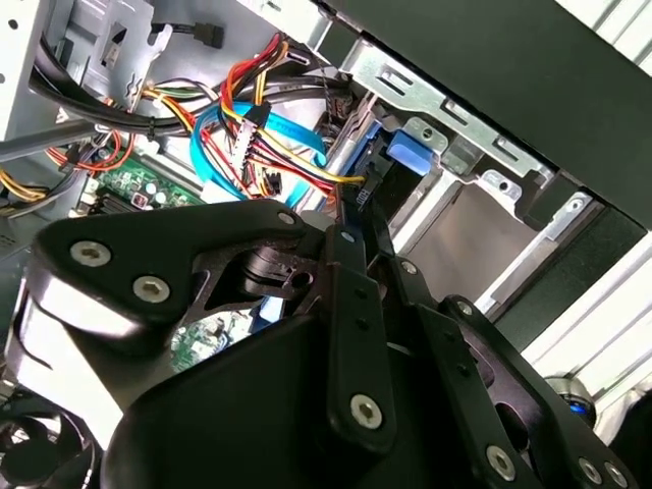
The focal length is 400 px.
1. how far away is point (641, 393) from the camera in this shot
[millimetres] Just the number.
610
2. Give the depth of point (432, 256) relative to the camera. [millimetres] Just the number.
286
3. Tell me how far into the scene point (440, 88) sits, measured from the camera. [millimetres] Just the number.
129
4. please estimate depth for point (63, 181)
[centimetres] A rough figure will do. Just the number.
30
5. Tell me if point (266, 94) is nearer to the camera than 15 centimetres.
No
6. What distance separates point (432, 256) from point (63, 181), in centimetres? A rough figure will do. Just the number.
28
